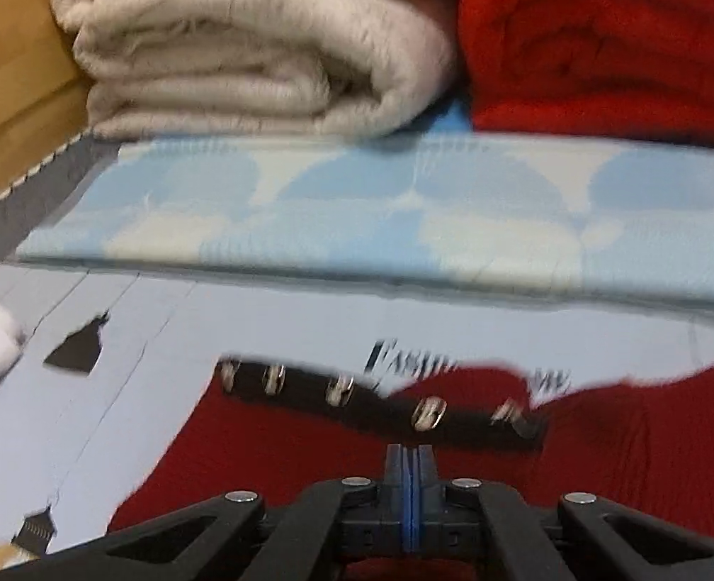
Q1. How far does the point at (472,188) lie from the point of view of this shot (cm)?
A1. The camera is separated from the point at (472,188) by 49.0 centimeters.

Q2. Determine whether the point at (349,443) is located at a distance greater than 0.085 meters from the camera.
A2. Yes.

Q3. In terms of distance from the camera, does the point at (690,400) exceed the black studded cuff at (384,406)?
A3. Yes.

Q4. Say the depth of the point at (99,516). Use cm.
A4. The depth of the point at (99,516) is 26.3 centimeters.

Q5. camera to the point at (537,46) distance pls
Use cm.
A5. The point at (537,46) is at a depth of 50.2 centimeters.

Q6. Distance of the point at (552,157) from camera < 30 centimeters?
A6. No.

